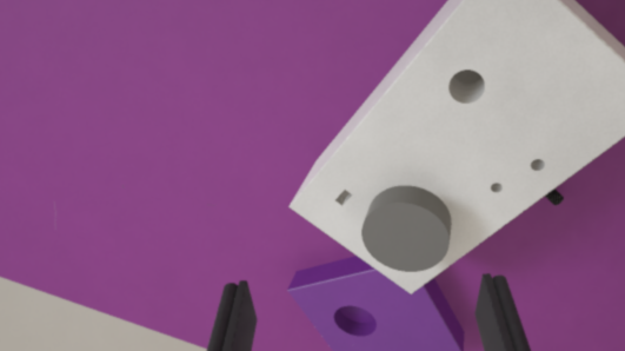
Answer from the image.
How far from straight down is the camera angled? roughly 37 degrees
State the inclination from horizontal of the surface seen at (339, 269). roughly 90 degrees
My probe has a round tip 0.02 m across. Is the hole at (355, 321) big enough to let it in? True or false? true
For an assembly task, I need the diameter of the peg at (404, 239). roughly 0.04 m
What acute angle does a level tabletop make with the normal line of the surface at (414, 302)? roughly 90 degrees
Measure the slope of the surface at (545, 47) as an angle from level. roughly 0 degrees
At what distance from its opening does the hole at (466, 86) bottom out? roughly 0.02 m
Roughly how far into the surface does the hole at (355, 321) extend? roughly 0.01 m
